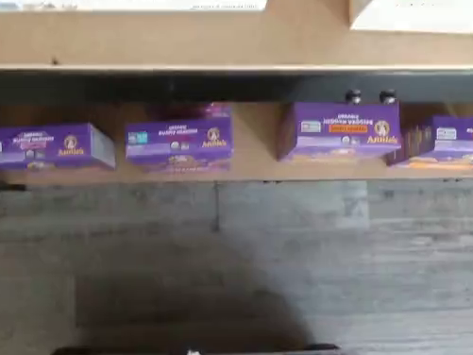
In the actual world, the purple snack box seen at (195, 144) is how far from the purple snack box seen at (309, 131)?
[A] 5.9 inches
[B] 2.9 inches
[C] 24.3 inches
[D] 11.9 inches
A
